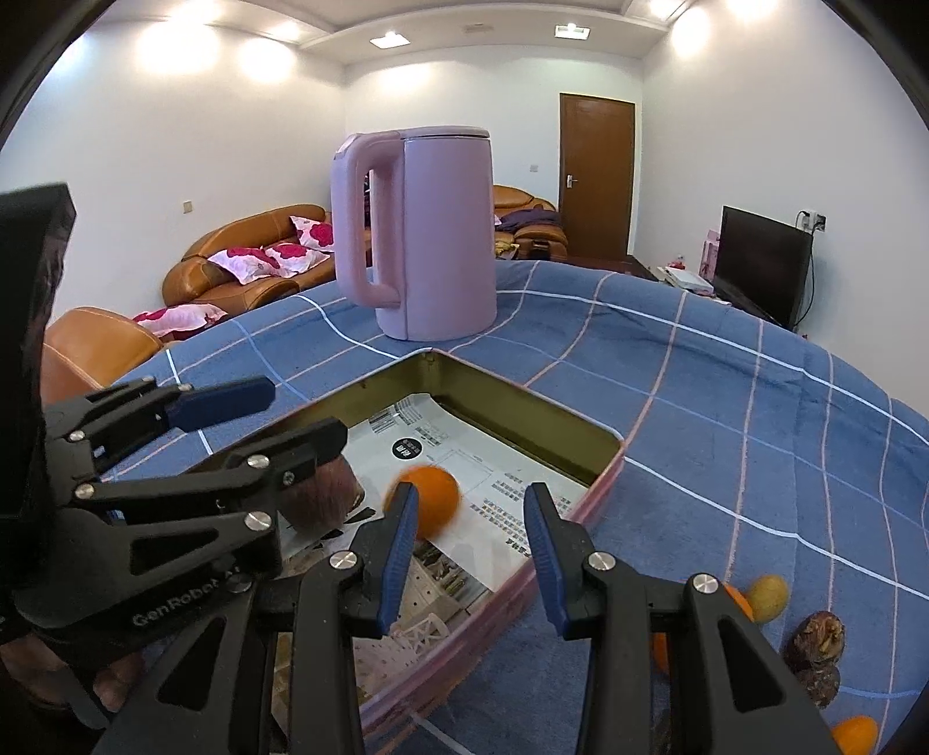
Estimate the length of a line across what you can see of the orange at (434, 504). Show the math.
Actual span ≈ 3.3 cm
Endpoints: (417, 466), (444, 526)
Apparent span = √((444 - 417)² + (526 - 466)²) = 66 px
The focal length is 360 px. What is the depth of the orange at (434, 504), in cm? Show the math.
Depth = focal length × actual span / apparent span = 360 × 3.3 / 66 = 18.0 cm
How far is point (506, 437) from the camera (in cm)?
22.9
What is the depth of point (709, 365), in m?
0.270
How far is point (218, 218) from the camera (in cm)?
204.1
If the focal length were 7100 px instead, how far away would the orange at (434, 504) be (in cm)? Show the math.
Depth = focal length × actual span / apparent span = 7100 × 3.3 / 66 = 355.0 cm
